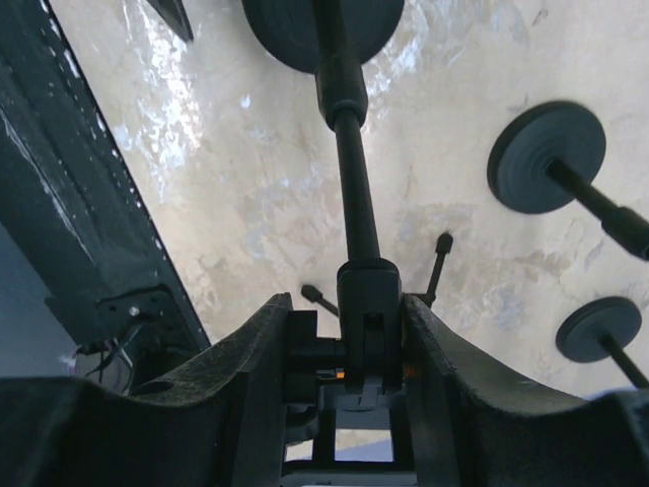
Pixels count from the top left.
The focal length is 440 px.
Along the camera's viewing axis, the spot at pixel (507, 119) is 37.9 cm out.
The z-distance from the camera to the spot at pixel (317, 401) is 13.4 cm.
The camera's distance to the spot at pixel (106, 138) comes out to 35.4 cm.
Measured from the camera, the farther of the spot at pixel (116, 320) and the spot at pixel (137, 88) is the spot at pixel (116, 320).
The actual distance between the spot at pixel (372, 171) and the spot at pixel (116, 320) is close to 28.9 cm.
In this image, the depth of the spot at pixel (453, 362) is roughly 8.3 cm.
